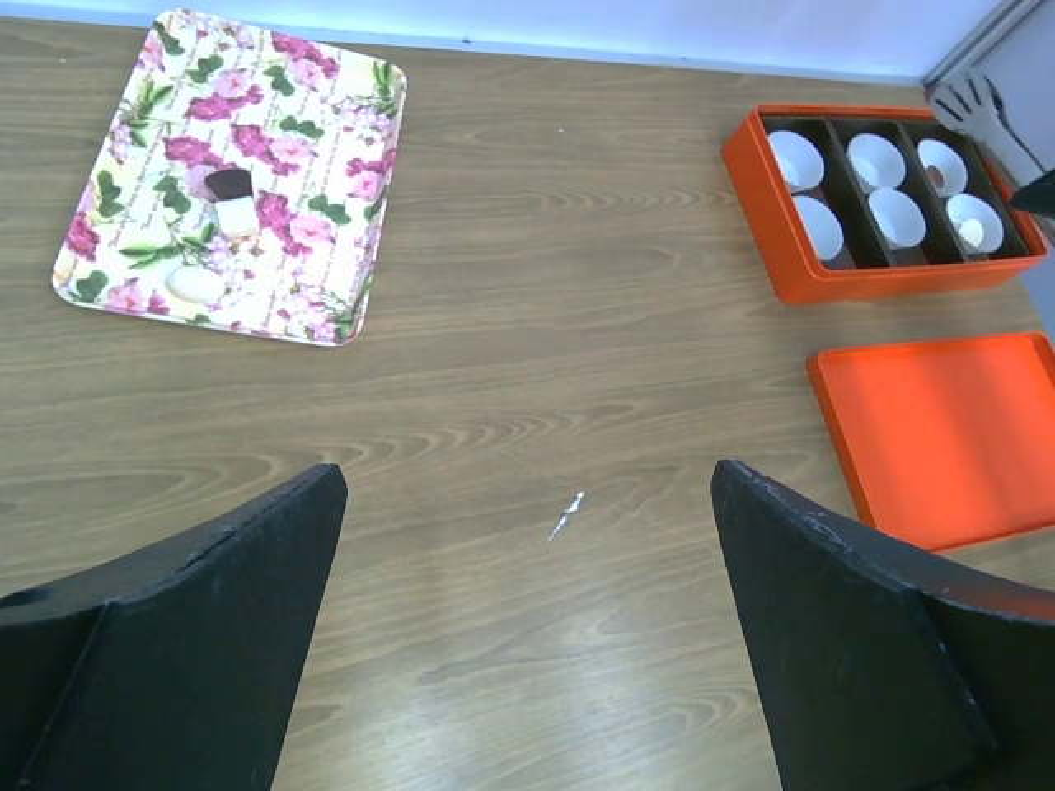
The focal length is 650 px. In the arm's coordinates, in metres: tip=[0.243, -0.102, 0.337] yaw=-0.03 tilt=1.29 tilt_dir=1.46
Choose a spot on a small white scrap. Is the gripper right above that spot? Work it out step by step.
Small white scrap: pixel (581, 495)
Spot straight below the gripper: (410, 606)
Offset right in the image ≈ 0.126 m
Offset up in the image ≈ 0.085 m
Image right, in the arm's axes = (cos(yaw), sin(yaw)) = (cos(-0.03), sin(-0.03)) = (1.000, -0.030)
Image up, in the arm's axes = (-sin(yaw), cos(yaw)) = (0.030, 1.000)
Move = offset right * image right + offset up * image up = 0.126 * (1.000, -0.030) + 0.085 * (0.030, 1.000) = (0.129, 0.081) m
Goal = tip + move = (0.243, -0.102) + (0.129, 0.081) = (0.372, -0.021) m
Distance to move = sqrt(0.129^2 + 0.081^2) = 0.152 m
Lined up (within 0.02 m)? 0.152 >= 0.02, so no
